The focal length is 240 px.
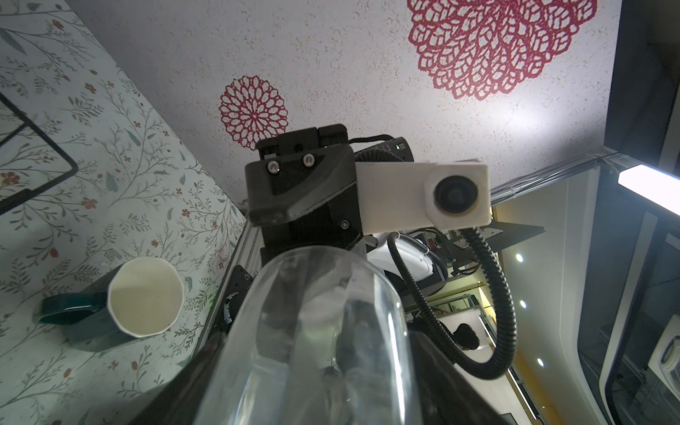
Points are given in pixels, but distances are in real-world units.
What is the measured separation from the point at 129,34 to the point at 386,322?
723 millimetres

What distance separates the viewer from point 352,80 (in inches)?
21.82

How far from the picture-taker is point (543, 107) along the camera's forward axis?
58.1cm

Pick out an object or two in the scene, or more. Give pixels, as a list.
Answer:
- glass (331, 331)

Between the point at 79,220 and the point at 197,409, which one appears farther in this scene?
the point at 79,220

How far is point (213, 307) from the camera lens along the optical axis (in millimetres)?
474

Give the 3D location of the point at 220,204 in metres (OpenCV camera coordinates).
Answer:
(-0.252, -0.014, 0.609)

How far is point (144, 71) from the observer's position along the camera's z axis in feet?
1.800

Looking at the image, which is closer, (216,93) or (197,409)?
(197,409)

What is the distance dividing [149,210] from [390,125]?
0.555 m

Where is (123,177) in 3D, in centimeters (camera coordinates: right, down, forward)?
(-33.5, -5.2, 40.7)

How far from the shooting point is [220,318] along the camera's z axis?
1.531 ft

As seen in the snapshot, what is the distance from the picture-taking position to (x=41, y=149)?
321 mm

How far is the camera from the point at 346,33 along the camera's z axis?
0.506 meters

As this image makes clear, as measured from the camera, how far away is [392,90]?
0.564 meters

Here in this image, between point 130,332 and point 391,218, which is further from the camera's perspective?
point 130,332

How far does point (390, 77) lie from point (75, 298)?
626 mm

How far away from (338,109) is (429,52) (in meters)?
0.225
